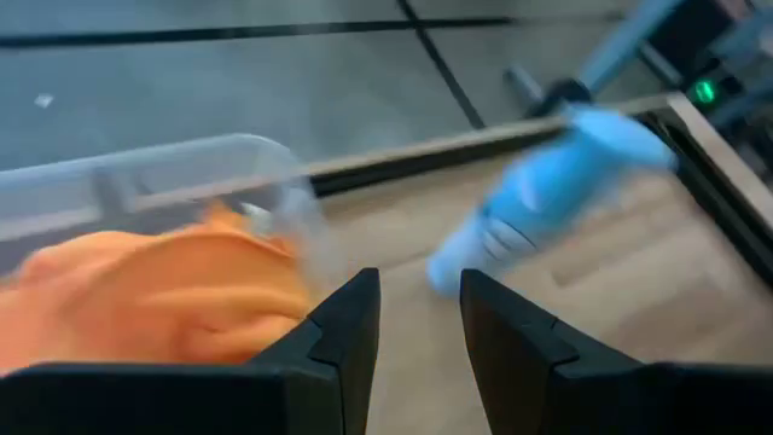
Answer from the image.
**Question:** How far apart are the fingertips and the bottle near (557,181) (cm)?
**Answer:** 16.9 cm from the fingertips.

